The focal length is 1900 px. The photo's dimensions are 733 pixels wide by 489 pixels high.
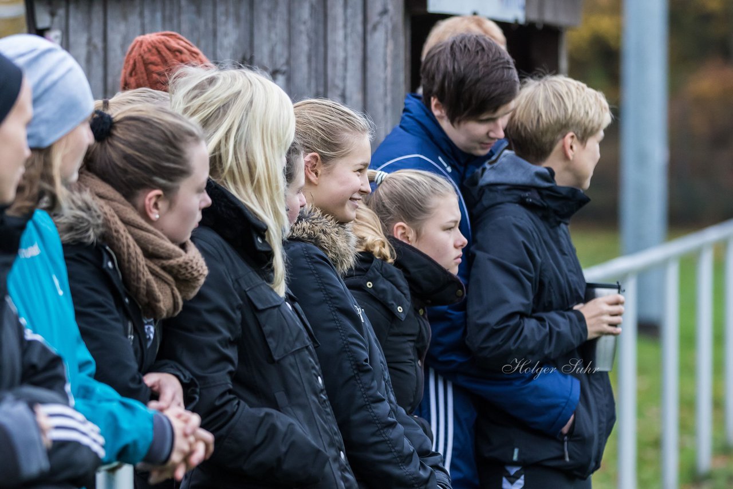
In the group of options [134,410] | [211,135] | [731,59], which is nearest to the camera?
[134,410]

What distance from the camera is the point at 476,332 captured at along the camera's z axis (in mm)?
5824

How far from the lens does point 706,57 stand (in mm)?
49906

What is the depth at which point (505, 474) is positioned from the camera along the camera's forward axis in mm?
6074

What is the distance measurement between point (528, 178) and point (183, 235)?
244cm

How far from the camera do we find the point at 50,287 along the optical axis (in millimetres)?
3246

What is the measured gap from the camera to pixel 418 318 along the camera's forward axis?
5.47 metres

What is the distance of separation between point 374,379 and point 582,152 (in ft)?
7.10

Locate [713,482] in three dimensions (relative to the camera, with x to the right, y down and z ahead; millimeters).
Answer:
(2237, 1535, 12227)

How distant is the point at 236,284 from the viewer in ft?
13.6

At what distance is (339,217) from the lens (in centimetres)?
512

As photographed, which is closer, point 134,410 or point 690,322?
point 134,410

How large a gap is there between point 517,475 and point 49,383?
127 inches

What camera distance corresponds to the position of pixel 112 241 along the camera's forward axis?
142 inches

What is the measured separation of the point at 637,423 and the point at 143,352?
36.4ft

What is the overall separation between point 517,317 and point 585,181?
92 centimetres

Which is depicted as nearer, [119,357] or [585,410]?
[119,357]

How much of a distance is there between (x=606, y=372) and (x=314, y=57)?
189 cm

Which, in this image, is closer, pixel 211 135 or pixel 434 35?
pixel 211 135

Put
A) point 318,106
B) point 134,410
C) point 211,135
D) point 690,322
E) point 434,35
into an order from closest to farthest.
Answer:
1. point 134,410
2. point 211,135
3. point 318,106
4. point 434,35
5. point 690,322

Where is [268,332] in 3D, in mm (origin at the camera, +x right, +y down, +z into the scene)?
(-213, 192, 4113)

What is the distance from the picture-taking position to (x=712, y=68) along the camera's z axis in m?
49.0

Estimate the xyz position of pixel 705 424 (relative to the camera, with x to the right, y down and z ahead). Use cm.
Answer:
(225, 120, 1259)
